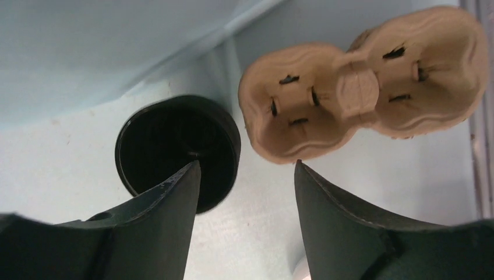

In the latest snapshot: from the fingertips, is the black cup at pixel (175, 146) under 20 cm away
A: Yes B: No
A
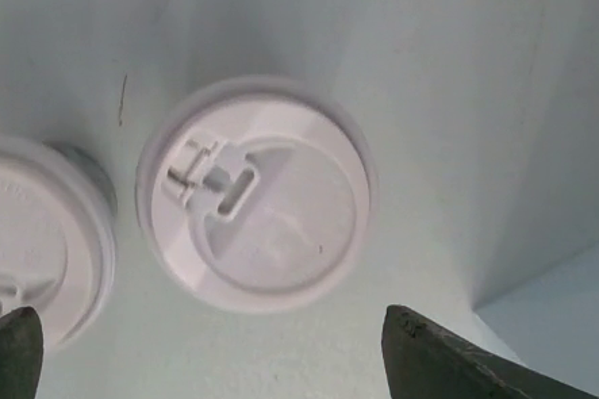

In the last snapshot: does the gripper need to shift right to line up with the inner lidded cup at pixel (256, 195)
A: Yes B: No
A
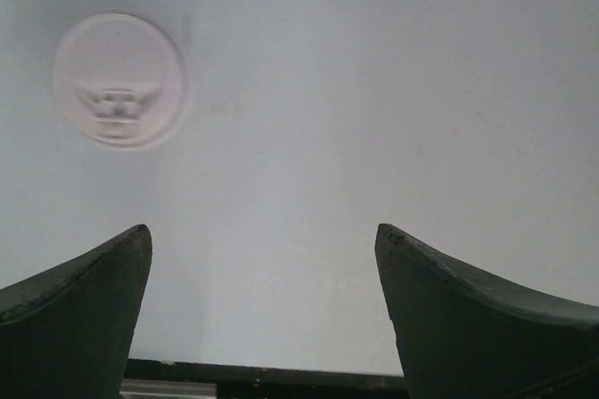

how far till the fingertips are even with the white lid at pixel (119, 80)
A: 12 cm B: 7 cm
A
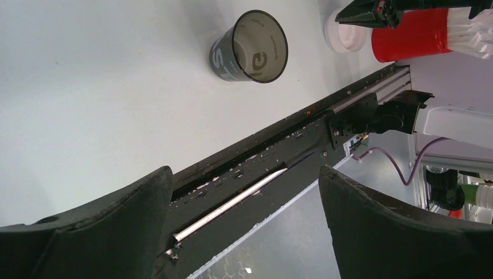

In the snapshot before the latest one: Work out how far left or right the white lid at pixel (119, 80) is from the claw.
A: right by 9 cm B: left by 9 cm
B
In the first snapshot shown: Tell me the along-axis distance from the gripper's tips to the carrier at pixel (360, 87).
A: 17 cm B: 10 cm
B
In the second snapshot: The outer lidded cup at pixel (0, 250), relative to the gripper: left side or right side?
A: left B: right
A
